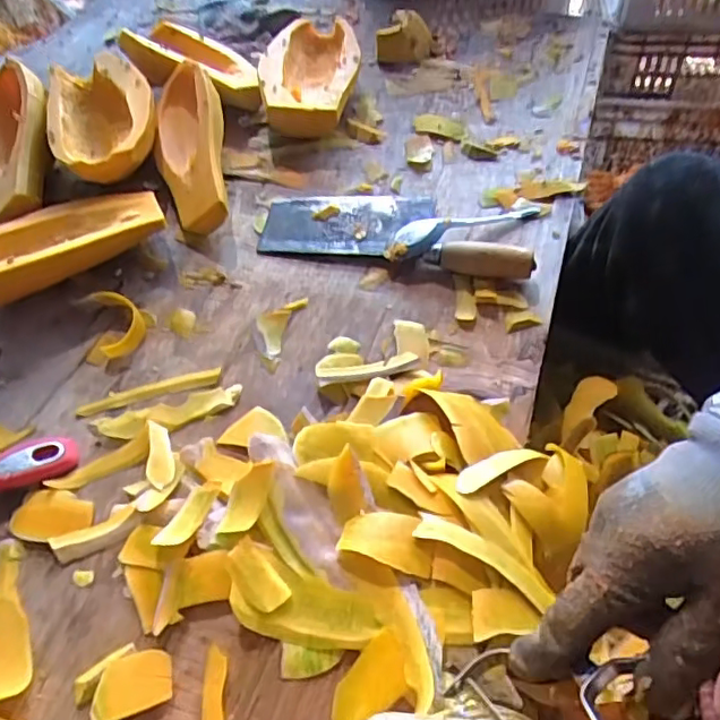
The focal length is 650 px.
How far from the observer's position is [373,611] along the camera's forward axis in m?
0.418

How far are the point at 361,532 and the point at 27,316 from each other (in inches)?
15.11

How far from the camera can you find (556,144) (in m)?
0.720

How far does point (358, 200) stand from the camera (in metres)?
0.670

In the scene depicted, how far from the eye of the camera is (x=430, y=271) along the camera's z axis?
609mm

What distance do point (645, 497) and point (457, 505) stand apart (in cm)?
17.5

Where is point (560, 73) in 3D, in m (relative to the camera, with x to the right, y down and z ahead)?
(0.246, -0.351, 0.793)

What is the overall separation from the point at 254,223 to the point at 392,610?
41.2 cm

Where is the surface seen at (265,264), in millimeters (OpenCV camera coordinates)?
(-92, -93, 632)

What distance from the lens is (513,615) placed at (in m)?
0.409

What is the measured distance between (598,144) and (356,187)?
46.2cm

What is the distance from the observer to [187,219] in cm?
65.0

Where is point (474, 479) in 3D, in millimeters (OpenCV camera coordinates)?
(81, 84, 458)

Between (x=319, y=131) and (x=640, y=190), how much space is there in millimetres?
366

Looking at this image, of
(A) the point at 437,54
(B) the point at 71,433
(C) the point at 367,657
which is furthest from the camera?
(A) the point at 437,54

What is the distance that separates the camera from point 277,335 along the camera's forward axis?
0.579 meters

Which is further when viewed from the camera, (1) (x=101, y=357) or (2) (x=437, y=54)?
(2) (x=437, y=54)

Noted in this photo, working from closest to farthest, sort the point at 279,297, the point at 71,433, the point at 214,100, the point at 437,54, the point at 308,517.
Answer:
the point at 308,517, the point at 71,433, the point at 279,297, the point at 214,100, the point at 437,54

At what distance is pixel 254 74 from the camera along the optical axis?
2.456ft

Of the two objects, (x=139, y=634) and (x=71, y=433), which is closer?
(x=139, y=634)

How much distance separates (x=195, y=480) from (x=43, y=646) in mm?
140

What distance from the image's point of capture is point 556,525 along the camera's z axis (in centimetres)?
45.8

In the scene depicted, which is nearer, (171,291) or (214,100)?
(171,291)
